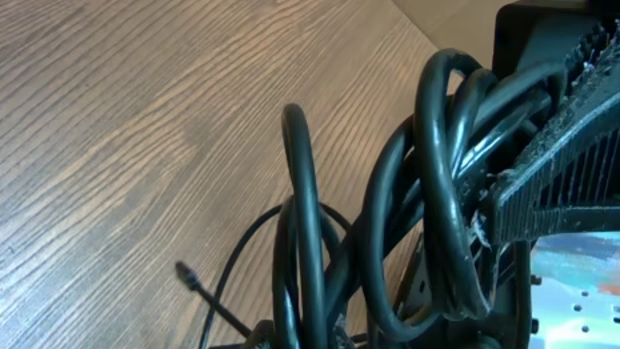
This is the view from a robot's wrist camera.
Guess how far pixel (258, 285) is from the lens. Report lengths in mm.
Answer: 440 mm or so.
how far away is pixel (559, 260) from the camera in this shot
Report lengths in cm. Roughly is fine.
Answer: Its depth is about 106 cm.
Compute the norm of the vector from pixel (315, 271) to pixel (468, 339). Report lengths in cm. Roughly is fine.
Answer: Best guess: 35 cm.
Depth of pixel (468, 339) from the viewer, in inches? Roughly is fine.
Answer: Looks like 15 in.
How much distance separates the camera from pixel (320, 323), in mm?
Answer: Around 84 mm.
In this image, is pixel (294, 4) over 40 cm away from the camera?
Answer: Yes.
